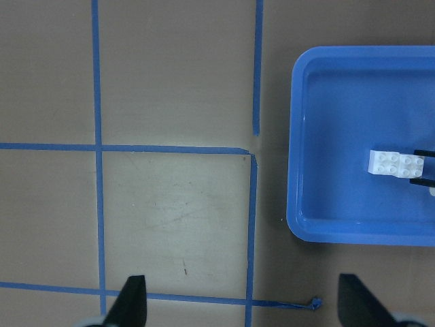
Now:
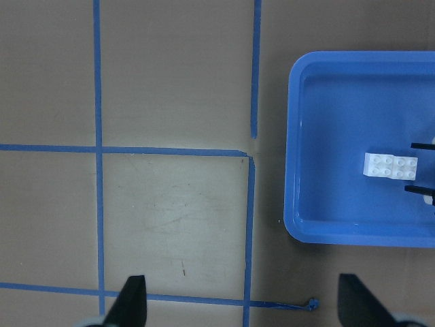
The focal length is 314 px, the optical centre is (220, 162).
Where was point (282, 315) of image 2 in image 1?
[285, 315]
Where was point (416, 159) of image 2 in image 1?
[423, 157]
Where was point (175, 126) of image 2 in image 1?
[176, 123]
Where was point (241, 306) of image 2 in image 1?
[243, 306]
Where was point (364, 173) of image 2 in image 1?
[369, 171]
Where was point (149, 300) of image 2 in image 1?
[150, 300]
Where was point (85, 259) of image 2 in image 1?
[86, 258]
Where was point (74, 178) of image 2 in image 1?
[74, 176]
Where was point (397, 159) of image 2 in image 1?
[404, 157]
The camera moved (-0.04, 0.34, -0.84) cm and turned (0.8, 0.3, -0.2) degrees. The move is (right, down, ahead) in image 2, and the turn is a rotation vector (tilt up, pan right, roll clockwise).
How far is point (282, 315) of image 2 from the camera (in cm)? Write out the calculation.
In image 1: (285, 315)
Lens distortion: small
With the camera's turn undone = (285, 315) rotated by (-0.8, -0.3, 0.2) degrees = (283, 321)
Shift in y = 321 − 315 = 6 px, too small to triangulate
Depth by eye ≈ 50.4 cm
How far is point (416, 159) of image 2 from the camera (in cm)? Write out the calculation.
In image 1: (423, 157)
Lens distortion: small
With the camera's turn undone = (423, 157) rotated by (-0.8, -0.3, 0.2) degrees = (421, 162)
Shift in x = 421 − 416 = 5 px, too small to triangulate
Depth by eye ≈ 43.9 cm
